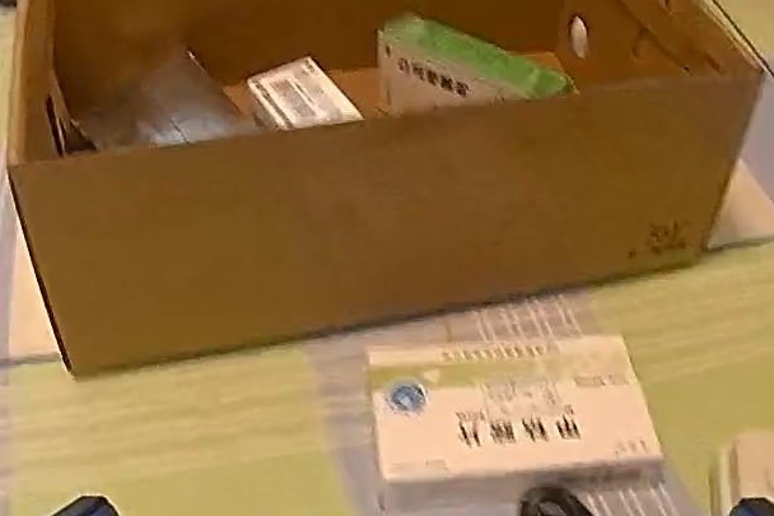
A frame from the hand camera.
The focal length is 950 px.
Considering only the vertical axis of the image, is the white box near (469, 423) down or up from the cardboard box near (178, 251)? Answer: Down.
left or right: which way does the white box near (469, 423) go to reach the cardboard box near (178, 251)? Answer: Left.
